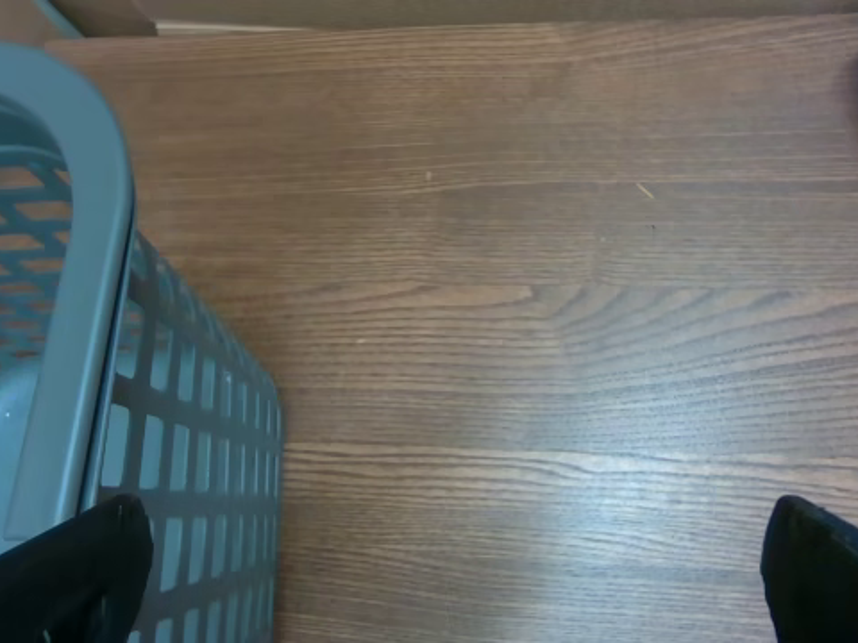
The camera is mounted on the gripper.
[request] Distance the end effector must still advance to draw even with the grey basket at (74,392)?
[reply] Approx. 5.5 centimeters.
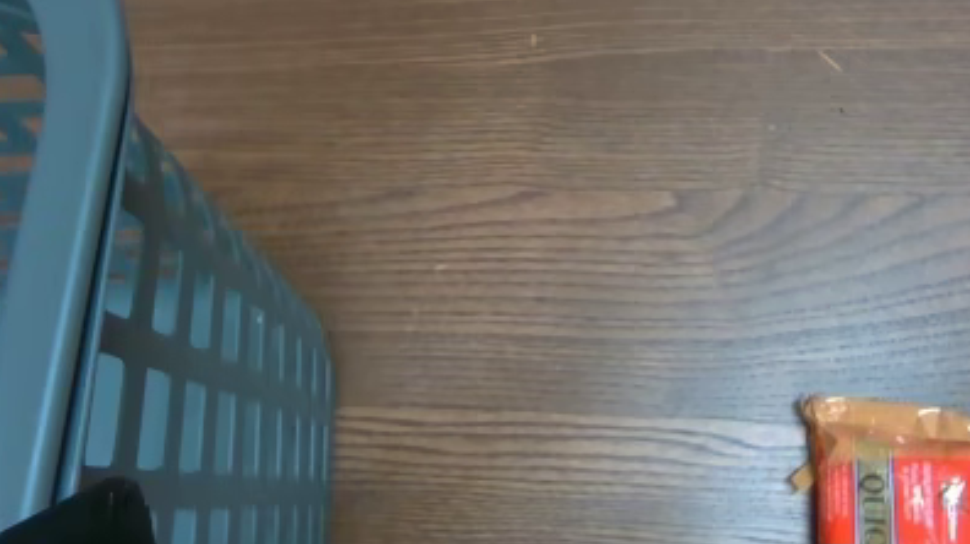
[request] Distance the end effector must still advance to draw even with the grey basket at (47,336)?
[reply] Approx. 5.5 centimeters.
